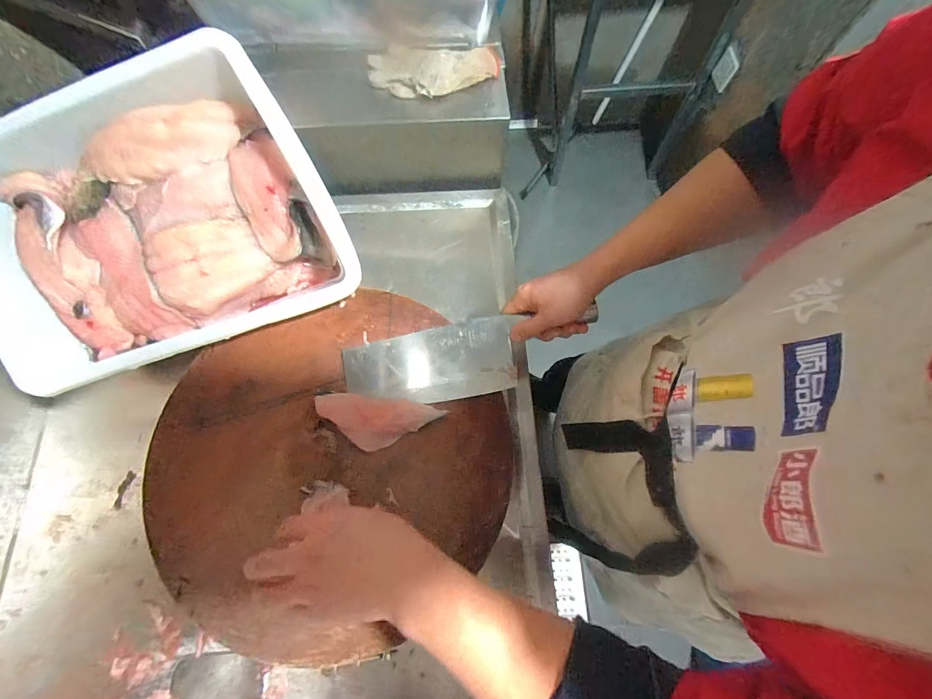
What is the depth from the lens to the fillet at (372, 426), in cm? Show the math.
Opposite edges: (314, 399), (444, 415)
Real size across the view ≈ 15.2 cm
Size in the image = √((444 − 314)² + (415 − 399)²) = 131 px
Focal length ≈ 390 px
Depth = focal length × real size / size in the image = 390 × 15.2 / 131 = 45.3 cm
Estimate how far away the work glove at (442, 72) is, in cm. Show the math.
Opposite edges: (368, 72), (499, 72)
Real size across the view ≈ 19.3 cm
Size in the image = 499 − 368 = 131 px
Depth = focal length × real size / size in the image = 390 × 19.3 / 131 = 57.5 cm
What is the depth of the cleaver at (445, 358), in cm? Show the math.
Opposite edges: (342, 355), (527, 317)
Real size across the view ≈ 23.4 cm
Size in the image = √((527 − 342)² + (355 − 317)²) = 189 px
Depth = focal length × real size / size in the image = 390 × 23.4 / 189 = 48.3 cm
